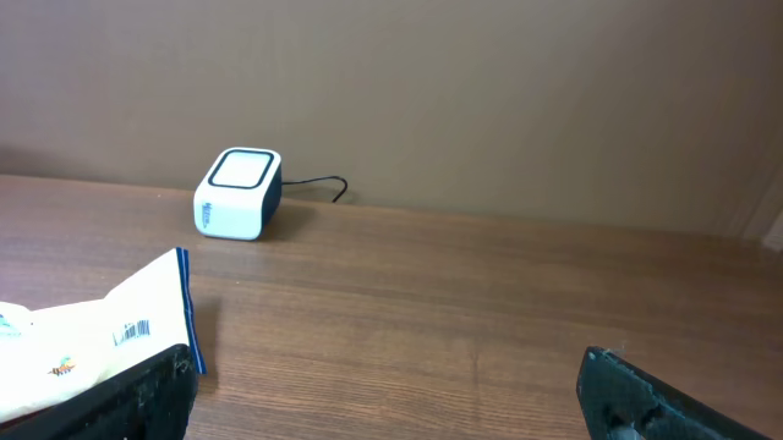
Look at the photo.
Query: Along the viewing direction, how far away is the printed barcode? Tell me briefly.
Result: It's about 315 millimeters away.
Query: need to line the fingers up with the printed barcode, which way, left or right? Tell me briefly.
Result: Left, I think.
